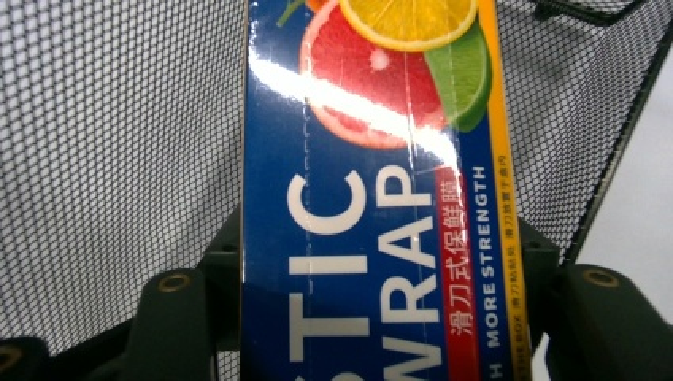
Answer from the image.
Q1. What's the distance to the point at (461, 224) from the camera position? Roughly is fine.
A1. 6 centimetres

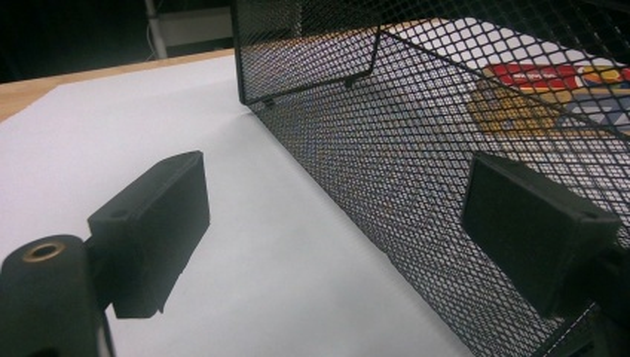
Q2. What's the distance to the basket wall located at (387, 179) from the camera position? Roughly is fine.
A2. 26 centimetres

